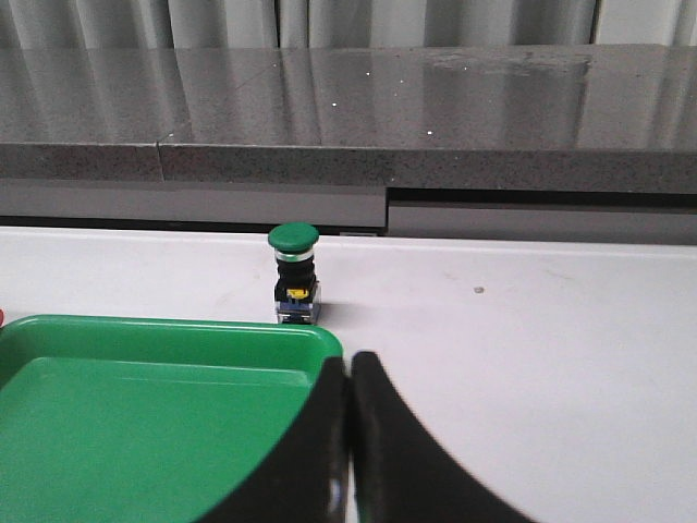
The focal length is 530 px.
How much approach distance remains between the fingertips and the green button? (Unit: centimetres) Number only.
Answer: 27
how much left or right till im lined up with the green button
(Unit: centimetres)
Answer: left 4
